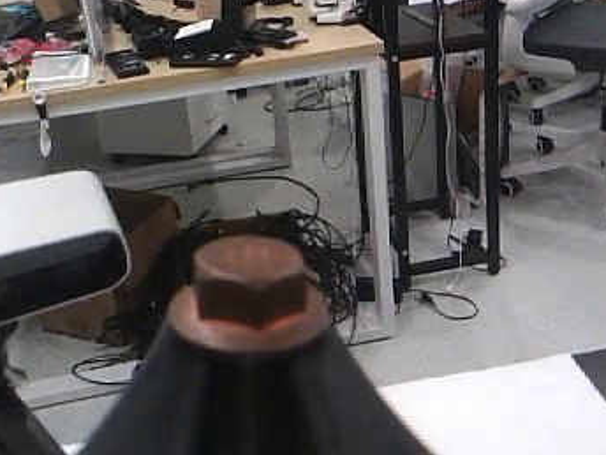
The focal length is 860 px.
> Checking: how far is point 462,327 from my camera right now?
7.1 feet.
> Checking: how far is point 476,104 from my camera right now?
8.6 feet.
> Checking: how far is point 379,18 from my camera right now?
6.5 feet.
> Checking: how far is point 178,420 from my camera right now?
0.3 feet.
